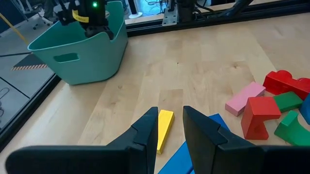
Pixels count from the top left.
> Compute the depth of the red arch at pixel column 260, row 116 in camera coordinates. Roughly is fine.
Maybe 188 mm.
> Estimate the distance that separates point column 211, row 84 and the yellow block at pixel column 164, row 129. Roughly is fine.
Roughly 144 mm in a straight line.
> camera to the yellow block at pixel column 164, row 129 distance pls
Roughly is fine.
251 mm, roughly.
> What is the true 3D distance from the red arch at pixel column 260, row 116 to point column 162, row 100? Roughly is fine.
roughly 171 mm
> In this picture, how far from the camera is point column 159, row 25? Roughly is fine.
Roughly 540 mm.
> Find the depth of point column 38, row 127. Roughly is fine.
Somewhere near 328 mm.
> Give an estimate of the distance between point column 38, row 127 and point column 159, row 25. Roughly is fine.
I get 452 mm.
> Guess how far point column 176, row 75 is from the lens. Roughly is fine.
Depth: 363 mm.
